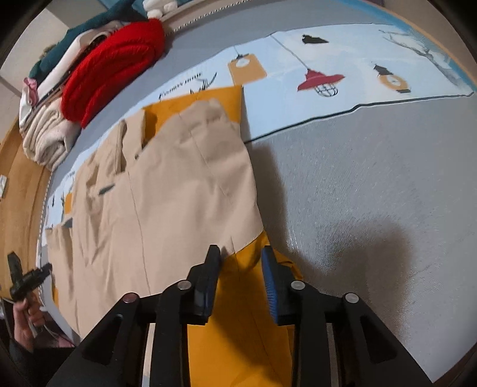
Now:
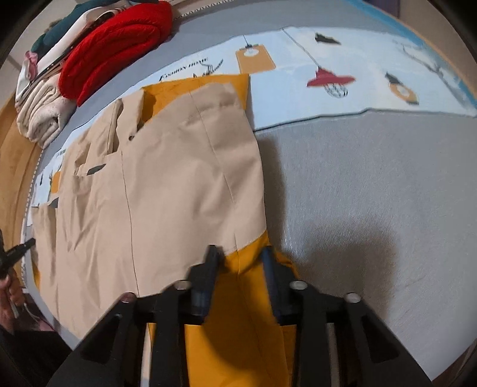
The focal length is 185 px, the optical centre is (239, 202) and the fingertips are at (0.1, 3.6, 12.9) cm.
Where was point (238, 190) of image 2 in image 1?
[233, 197]
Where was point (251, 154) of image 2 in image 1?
[242, 163]
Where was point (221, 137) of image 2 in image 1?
[212, 150]
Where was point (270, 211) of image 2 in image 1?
[267, 213]
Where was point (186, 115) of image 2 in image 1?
[178, 135]
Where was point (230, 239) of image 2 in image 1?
[228, 242]
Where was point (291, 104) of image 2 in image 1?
[284, 110]
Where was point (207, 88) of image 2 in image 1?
[194, 107]
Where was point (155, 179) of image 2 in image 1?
[159, 194]
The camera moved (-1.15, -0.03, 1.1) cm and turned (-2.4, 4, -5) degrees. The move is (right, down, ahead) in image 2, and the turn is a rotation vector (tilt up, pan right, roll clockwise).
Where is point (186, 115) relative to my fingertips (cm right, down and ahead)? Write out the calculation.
Same point in image 1: (178, 135)
Lens distortion: too large to triangulate
Estimated depth ≈ 15.8 cm
Right of the camera ≈ -5.0 cm
Down from the camera ≈ -8.3 cm
From the fingertips = (right, down, depth) - fingertips = (-5.0, -8.3, 15.8) - (0.1, 3.6, 12.9) = (-5.1, -11.9, 2.9) cm
If I closed now, would that point be between the fingertips? no
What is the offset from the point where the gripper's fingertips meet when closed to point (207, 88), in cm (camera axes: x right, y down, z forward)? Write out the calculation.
Same point in image 1: (194, 107)
Lens distortion: too large to triangulate
Estimated depth ≈ 16.5 cm
Right of the camera ≈ -3.3 cm
Down from the camera ≈ -12.0 cm
From the fingertips = (right, down, depth) - fingertips = (-3.3, -12.0, 16.5) - (0.1, 3.6, 12.9) = (-3.4, -15.6, 3.6) cm
If I closed now, would that point be between the fingertips? no
